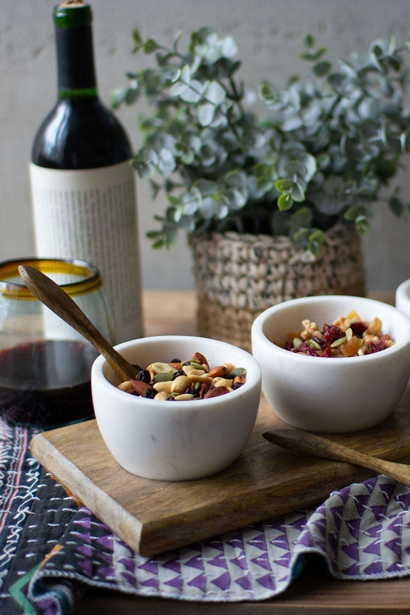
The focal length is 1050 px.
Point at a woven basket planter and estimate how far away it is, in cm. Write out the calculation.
Location: (267, 277)
Opposite edges: (197, 292), (361, 254)
Size in pixels = √((361 - 197)² + (292 - 254)²) = 168 px
True size ≈ 12.6 cm
Depth = focal length · true size / size in pixels = 1050 · 12.6 / 168 = 78.8 cm
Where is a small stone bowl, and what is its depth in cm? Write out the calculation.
Location: (176, 421)
Opposite edges: (96, 417), (258, 407)
Size in pixels = √((258 - 96)² + (417 - 407)²) = 162 px
True size ≈ 9.0 cm
Depth = focal length · true size / size in pixels = 1050 · 9.0 / 162 = 58.3 cm
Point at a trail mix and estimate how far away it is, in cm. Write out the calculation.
Location: (184, 379)
Opposite edges: (118, 385), (246, 374)
Size in pixels = √((246 - 118)² + (385 - 374)²) = 128 px
True size ≈ 7.4 cm
Depth = focal length · true size / size in pixels = 1050 · 7.4 / 128 = 60.7 cm
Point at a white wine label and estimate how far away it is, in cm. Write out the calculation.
Location: (94, 231)
Opposite edges: (58, 169), (142, 333)
Size in pixels = √((142 - 58)² + (333 - 169)²) = 184 px
True size ≈ 13.8 cm
Depth = focal length · true size / size in pixels = 1050 · 13.8 / 184 = 78.8 cm
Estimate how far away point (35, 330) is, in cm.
68.3
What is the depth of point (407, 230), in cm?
98.0
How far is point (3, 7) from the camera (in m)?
0.935
